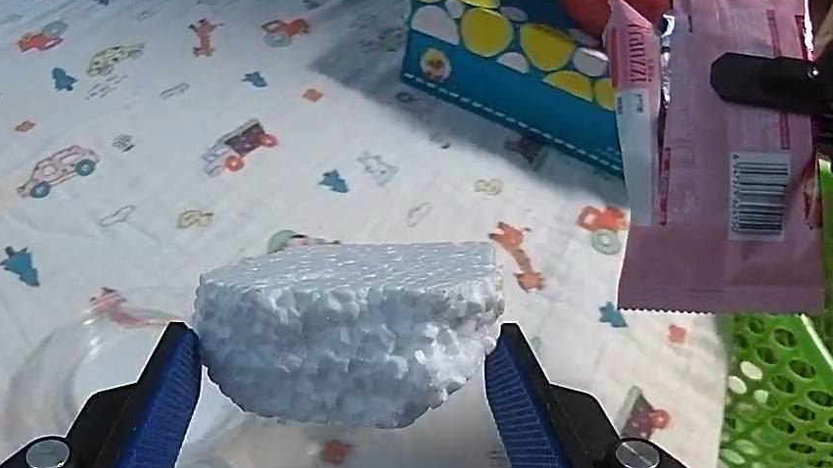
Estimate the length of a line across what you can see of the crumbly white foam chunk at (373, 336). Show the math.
Real size ≈ 5.4 cm
Edge pixels: (201, 339), (495, 334)
Size in pixels = √((495 − 201)² + (339 − 334)²) = 294 px
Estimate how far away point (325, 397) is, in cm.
10.0
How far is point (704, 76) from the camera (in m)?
0.179
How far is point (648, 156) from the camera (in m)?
0.185
